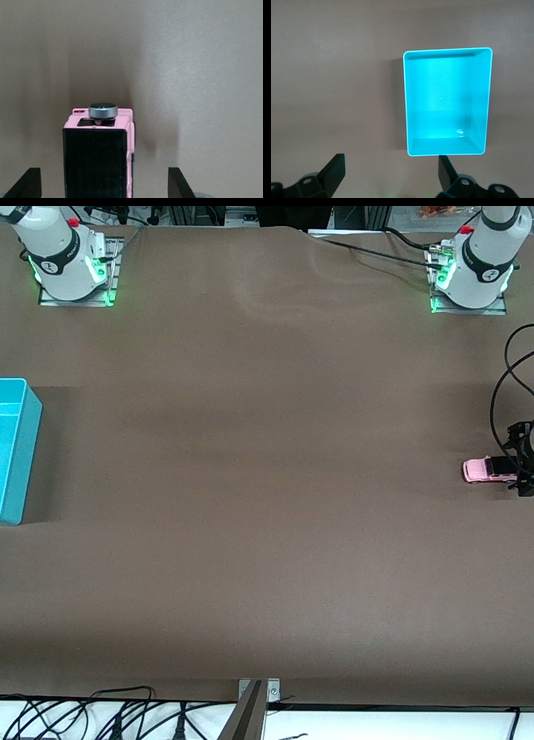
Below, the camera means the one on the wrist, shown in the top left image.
Q1. Ranking the point at x=245, y=183 and the grey round disc at pixel x=104, y=111 by distance from the camera, which comes out farther?
A1. the point at x=245, y=183

Q2. How far from the camera would you say the point at x=30, y=68 is?
A2. around 182 mm

Q3. The pink jeep toy at pixel x=100, y=171: more than 80 mm from the lens or not?
A3. yes

Q4. I want to know how far the point at x=245, y=183 is from the grey round disc at pixel x=104, y=111.
A4. around 142 mm

Q5. Estimate the distance from the camera to the point at x=77, y=29.
A5. around 177 mm

